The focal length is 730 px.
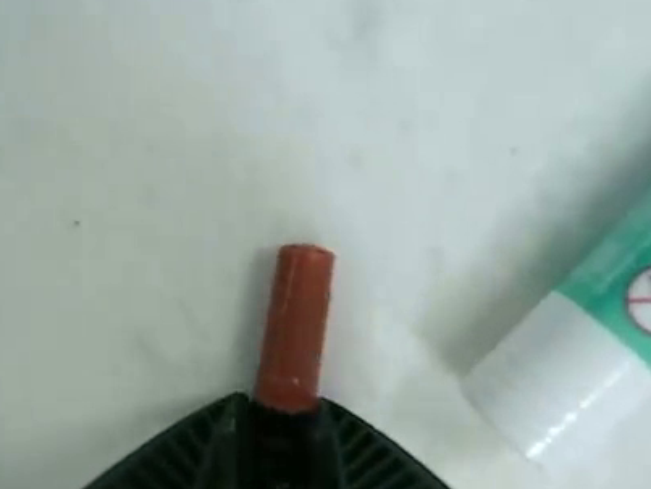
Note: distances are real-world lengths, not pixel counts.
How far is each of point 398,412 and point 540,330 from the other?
0.097 ft

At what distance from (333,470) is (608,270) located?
0.174 feet

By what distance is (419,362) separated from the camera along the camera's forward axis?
0.129m

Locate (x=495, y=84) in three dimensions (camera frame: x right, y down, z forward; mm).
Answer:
(28, -26, 122)

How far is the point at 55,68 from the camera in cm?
12.3

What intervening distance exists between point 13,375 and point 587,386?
0.323ft

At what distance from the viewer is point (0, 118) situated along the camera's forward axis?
4.89 inches

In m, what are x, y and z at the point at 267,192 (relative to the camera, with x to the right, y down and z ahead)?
(-0.010, -0.009, 0.126)

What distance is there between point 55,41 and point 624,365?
0.105m

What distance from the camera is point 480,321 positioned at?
0.128 meters

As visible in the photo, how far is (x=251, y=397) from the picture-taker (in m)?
0.128

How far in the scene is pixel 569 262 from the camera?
12.7 cm

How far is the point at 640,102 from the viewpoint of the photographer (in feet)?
0.402

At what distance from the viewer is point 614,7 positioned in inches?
4.75

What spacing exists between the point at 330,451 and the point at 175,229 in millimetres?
47

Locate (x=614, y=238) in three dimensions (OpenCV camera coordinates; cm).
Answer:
(4.7, -0.1, 12.0)

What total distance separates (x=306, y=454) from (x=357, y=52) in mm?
67

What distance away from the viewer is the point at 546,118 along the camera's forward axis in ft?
0.404
